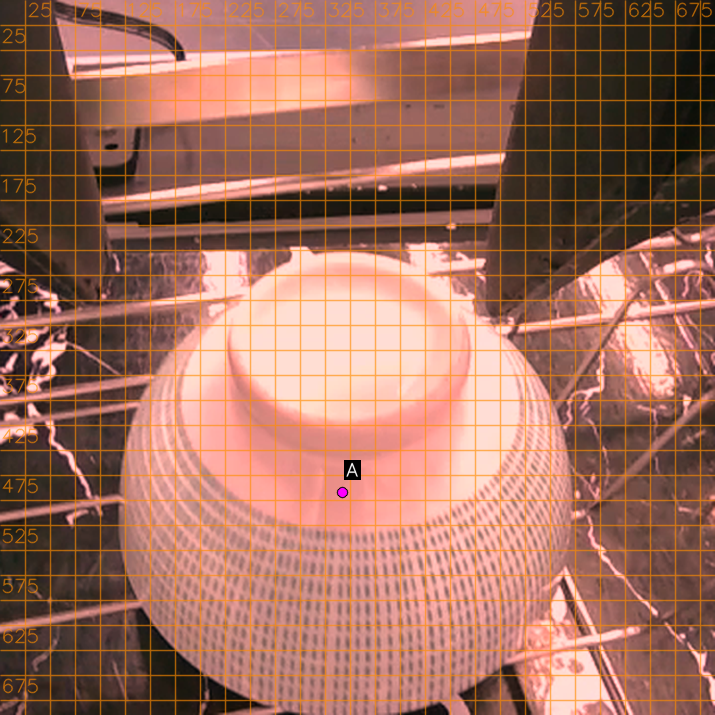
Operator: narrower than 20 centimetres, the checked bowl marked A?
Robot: Yes.
